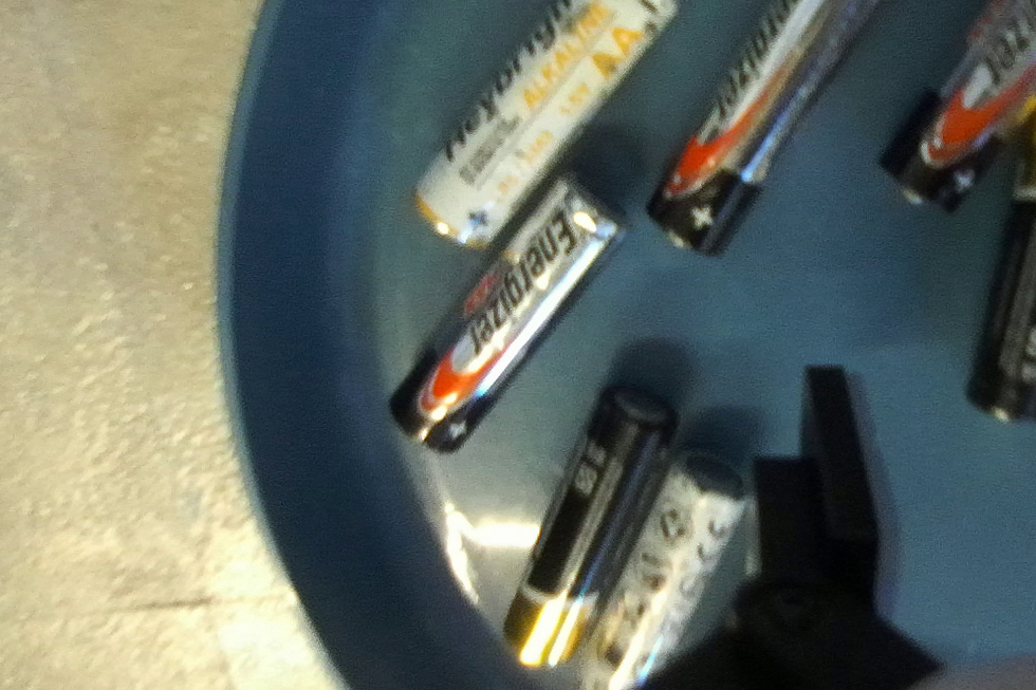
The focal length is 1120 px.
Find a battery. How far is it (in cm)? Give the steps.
Location: (558, 79)
Edges: (502, 69), (578, 130)
Apparent size = √((578 - 502)² + (130 - 69)²) = 97 px
Physical size ≈ 1.4 cm
Distance from the camera = focal length × physical size / apparent size = 1120 × 1.4 / 97 = 16.2 cm
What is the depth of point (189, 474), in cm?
20.2
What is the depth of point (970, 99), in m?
0.16
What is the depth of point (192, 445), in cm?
20.0
